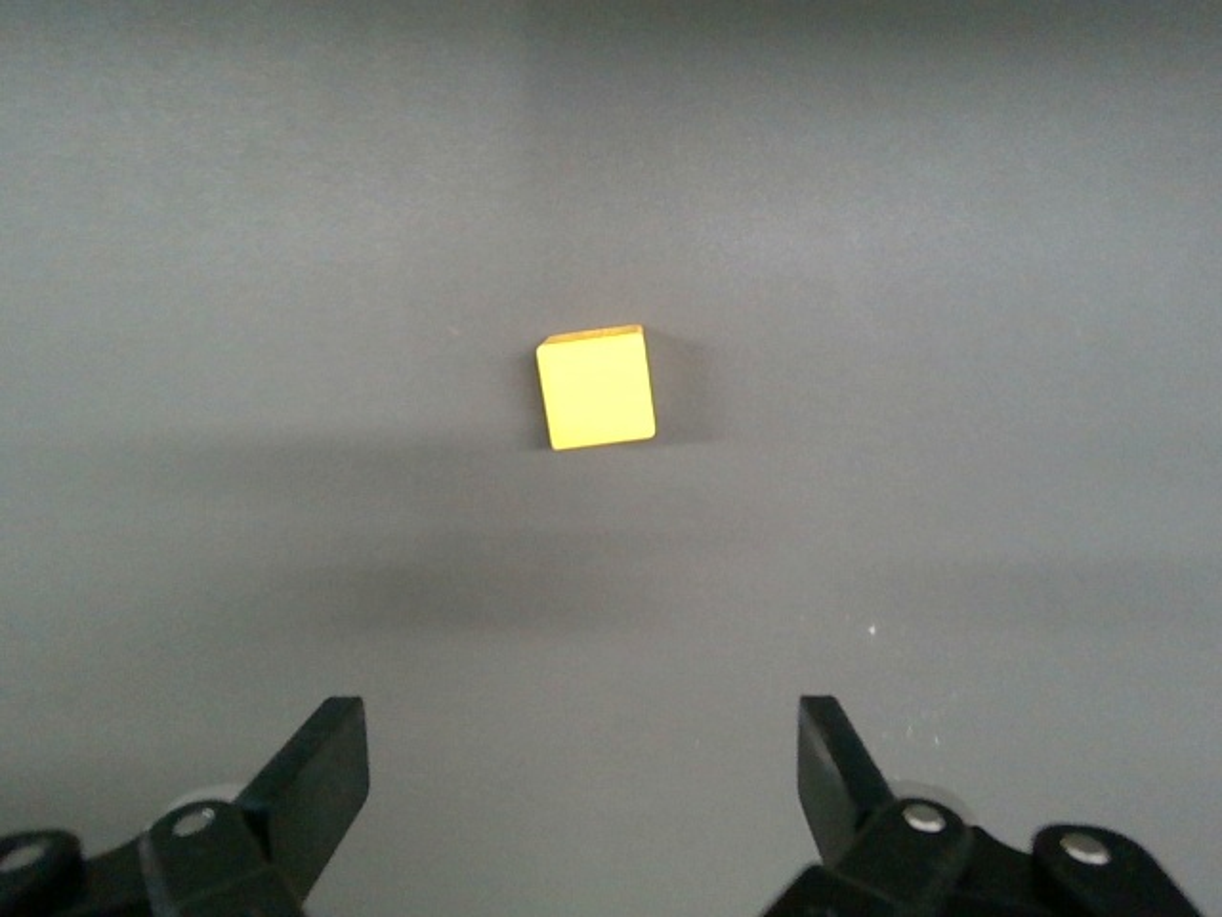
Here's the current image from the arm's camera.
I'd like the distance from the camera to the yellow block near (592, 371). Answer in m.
0.341 m from the camera.
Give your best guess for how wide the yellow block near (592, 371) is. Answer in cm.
The yellow block near (592, 371): about 5.0 cm.
